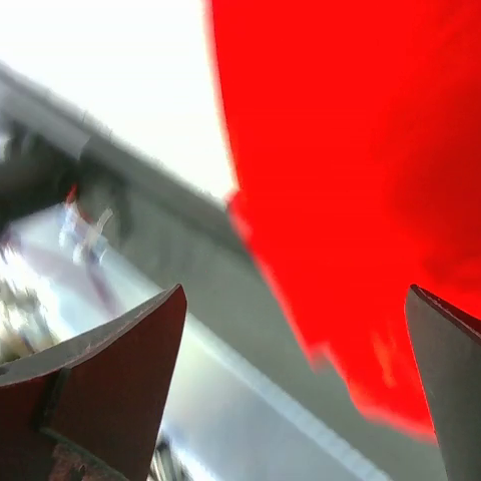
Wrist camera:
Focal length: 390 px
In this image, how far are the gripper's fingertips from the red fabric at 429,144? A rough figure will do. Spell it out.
Three inches.
